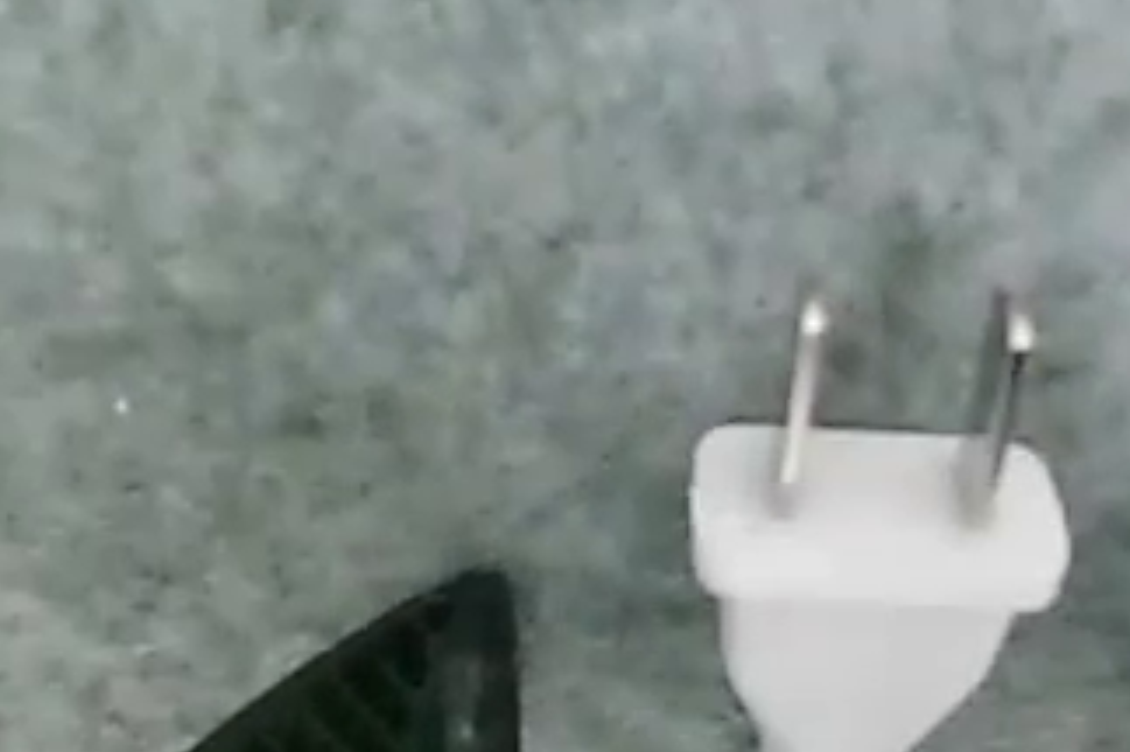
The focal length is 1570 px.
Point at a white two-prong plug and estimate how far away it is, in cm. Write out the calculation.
Position in the image: (876, 543)
Edge pixels: (723, 620), (1063, 557)
Span in the image = √((1063 - 723)² + (620 - 557)²) = 346 px
Physical span ≈ 2.3 cm
Distance from the camera = focal length × physical span / span in the image = 1570 × 2.3 / 346 = 10.4 cm
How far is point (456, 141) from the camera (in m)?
0.10
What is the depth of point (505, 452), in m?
0.11
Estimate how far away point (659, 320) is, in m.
0.11
